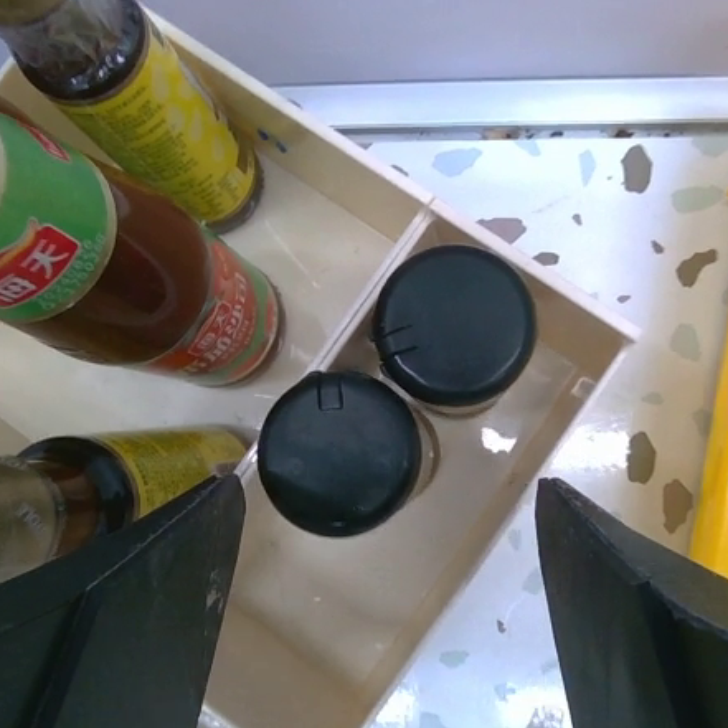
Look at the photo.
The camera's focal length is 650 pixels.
### how far is the bottle at [85, 40] away from the gripper tips
A: 283 millimetres
B: 135 millimetres
C: 590 millimetres
B: 135 millimetres

